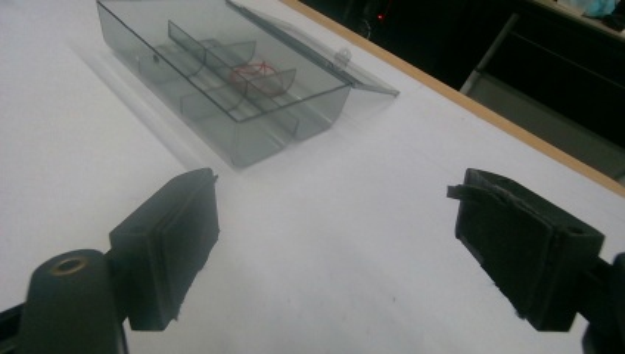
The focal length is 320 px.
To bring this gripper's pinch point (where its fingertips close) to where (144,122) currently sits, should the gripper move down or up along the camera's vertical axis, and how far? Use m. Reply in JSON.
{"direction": "up", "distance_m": 0.046}

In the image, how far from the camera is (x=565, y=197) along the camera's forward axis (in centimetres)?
31.9

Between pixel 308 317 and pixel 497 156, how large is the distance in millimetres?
281

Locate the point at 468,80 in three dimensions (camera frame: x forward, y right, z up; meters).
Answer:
(1.534, 0.751, 0.464)

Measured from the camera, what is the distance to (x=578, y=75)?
1.303 m

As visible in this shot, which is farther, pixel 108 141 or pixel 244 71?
pixel 244 71

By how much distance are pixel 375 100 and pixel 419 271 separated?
20.8 cm

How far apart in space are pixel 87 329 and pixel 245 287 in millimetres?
128

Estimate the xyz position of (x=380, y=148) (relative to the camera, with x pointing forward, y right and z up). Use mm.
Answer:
(294, 63, 26)

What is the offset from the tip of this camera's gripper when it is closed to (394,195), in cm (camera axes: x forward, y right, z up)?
(14.0, 5.6, -0.8)

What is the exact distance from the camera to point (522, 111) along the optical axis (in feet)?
4.876

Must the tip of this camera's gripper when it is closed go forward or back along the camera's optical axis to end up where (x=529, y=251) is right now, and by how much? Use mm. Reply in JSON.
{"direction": "back", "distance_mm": 41}

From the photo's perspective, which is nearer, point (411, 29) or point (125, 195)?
point (125, 195)

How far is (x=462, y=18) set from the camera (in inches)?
54.81

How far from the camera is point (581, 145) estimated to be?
1.419m

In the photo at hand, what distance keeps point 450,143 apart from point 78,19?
0.391 meters

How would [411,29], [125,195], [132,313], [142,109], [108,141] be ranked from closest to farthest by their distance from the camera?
1. [132,313]
2. [125,195]
3. [108,141]
4. [142,109]
5. [411,29]

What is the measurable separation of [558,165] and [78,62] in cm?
48.9

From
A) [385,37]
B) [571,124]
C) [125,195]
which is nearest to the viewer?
[125,195]

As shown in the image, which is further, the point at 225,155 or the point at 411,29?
the point at 411,29

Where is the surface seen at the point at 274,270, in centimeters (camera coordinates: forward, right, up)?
(18.0, -2.1, -5.3)

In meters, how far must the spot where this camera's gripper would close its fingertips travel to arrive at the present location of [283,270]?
0.087

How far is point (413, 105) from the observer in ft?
1.223

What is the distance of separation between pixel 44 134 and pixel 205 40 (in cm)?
19.6

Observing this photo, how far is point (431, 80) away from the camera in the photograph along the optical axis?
1.632ft

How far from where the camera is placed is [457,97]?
0.469 metres

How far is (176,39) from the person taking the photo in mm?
308
